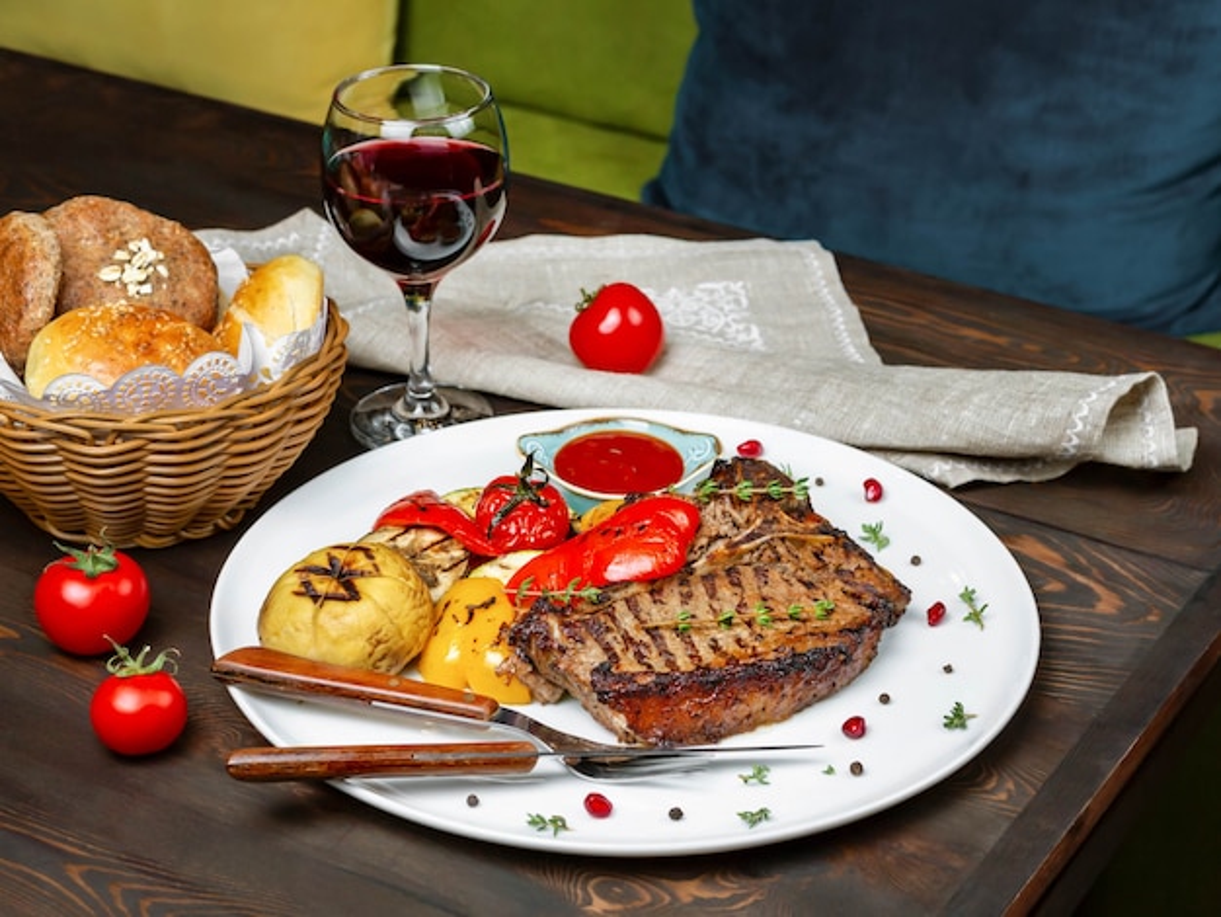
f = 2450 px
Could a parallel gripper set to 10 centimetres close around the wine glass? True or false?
True

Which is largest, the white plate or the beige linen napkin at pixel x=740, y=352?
beige linen napkin

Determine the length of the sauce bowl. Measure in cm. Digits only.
8.2

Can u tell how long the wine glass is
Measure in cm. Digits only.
15.3

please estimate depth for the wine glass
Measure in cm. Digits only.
100.5

